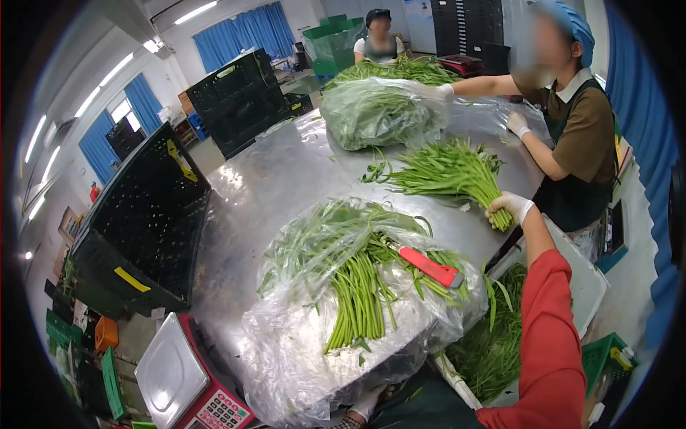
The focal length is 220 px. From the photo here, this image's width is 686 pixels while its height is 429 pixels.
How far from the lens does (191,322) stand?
0.401 m

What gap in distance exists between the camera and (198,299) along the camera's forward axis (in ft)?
1.626

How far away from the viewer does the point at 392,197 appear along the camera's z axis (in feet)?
1.861

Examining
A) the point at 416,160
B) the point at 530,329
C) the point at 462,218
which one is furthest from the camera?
the point at 416,160

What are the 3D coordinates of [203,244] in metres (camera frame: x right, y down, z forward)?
(-0.518, 0.099, 0.640)

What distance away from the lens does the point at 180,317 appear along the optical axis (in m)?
0.376

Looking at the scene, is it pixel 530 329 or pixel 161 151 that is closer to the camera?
pixel 530 329

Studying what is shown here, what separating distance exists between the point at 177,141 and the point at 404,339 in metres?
1.015

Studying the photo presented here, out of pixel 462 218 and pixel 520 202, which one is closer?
pixel 520 202

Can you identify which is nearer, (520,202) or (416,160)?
(520,202)

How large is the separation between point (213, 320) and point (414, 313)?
1.645 feet

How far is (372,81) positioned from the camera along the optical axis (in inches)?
26.63

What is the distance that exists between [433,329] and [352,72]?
99.1 centimetres

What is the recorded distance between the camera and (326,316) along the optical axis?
0.403 meters

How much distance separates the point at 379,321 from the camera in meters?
0.375

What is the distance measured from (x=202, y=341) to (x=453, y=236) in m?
0.672

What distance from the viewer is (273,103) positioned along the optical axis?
132.3 centimetres

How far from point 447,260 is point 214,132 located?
1561 mm

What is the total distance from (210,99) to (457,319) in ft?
5.310

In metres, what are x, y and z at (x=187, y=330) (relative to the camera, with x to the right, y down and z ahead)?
(-0.378, 0.264, 0.347)

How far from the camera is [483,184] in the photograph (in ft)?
1.376

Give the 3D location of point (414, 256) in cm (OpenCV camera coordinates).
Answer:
(12.8, 8.2, 42.7)

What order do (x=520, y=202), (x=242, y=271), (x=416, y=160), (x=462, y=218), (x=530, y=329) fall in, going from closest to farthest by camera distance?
(x=530, y=329), (x=520, y=202), (x=462, y=218), (x=242, y=271), (x=416, y=160)
